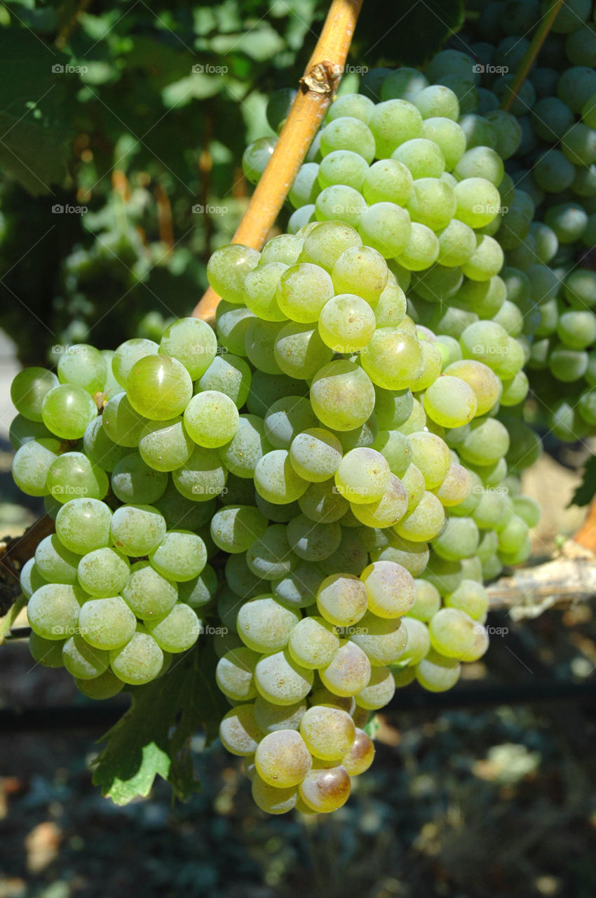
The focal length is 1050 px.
At what distance from the camera does the green grape leaf at (x=162, y=731) appear?
[A] 15 cm
[B] 107 cm
[C] 29 cm
[D] 56 cm
[C] 29 cm
